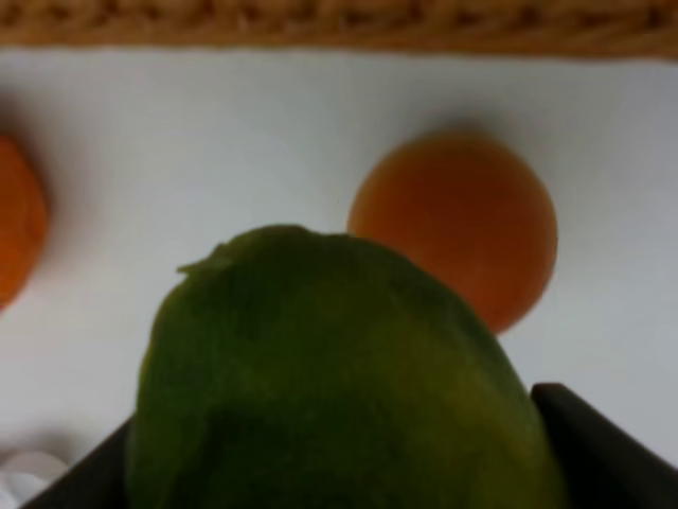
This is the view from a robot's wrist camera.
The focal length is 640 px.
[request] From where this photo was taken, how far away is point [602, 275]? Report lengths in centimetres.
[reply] Somewhere near 23 cm.
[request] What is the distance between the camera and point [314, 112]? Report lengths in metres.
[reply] Depth: 0.22 m.
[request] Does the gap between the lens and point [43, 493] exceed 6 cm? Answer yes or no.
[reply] yes
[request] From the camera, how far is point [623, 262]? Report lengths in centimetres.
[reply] Roughly 23 cm from the viewpoint.
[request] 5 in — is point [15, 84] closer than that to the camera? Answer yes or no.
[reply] no
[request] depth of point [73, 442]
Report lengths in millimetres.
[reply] Around 272 mm.
